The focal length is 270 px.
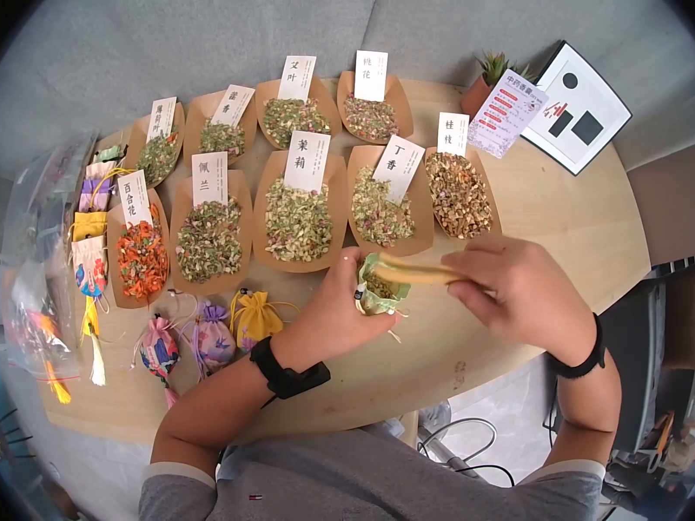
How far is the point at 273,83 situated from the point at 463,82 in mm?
414

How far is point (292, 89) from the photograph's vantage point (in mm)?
390

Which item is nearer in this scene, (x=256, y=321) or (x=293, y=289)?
(x=256, y=321)

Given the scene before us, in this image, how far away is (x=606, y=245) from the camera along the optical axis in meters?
0.480

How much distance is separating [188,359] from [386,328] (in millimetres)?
276

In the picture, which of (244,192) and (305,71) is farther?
(305,71)

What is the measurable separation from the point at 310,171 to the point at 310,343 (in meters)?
0.236

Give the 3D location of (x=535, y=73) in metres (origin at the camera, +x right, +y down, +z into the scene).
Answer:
(0.362, -0.373, 0.323)

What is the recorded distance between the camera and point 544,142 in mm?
464

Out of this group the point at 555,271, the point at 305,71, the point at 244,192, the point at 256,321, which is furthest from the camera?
the point at 305,71

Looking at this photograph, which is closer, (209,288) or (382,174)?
(209,288)

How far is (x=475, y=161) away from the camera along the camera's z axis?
0.400m

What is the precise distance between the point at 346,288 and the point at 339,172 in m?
0.179

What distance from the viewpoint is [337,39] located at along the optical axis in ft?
1.072

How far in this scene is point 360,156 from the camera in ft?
1.266

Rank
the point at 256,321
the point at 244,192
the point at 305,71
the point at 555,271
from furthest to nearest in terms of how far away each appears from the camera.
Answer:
1. the point at 305,71
2. the point at 244,192
3. the point at 256,321
4. the point at 555,271

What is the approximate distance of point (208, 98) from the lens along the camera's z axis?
0.361 meters

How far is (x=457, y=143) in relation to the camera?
39.0 centimetres

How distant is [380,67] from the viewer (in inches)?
15.09

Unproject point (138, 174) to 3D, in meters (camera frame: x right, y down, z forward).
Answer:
(-0.317, -0.132, 0.297)

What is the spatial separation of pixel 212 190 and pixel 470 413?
143.2 centimetres

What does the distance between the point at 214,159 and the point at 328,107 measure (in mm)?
203

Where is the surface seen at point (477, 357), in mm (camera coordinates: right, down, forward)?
(208, 156, 372)
